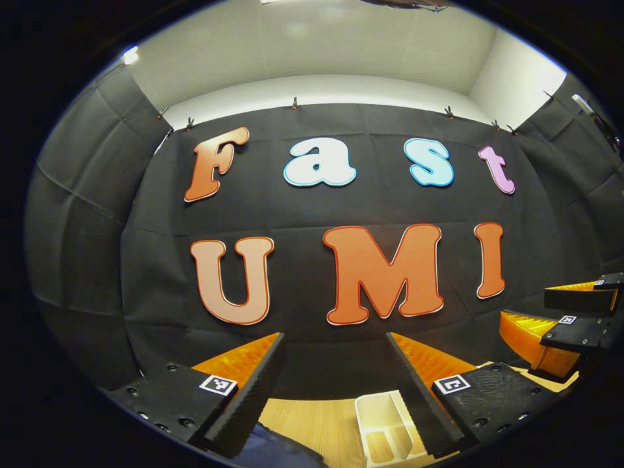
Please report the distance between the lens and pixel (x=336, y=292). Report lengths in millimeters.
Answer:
It's roughly 539 millimeters from the lens.
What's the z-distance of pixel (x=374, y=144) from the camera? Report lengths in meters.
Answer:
Somewhere near 0.660 meters.
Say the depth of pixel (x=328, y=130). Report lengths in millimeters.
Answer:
Its depth is about 709 millimeters.
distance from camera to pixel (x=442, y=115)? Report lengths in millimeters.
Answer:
Approximately 697 millimeters.
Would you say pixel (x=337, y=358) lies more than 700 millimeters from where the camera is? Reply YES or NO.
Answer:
NO
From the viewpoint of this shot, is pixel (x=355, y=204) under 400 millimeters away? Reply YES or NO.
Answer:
NO
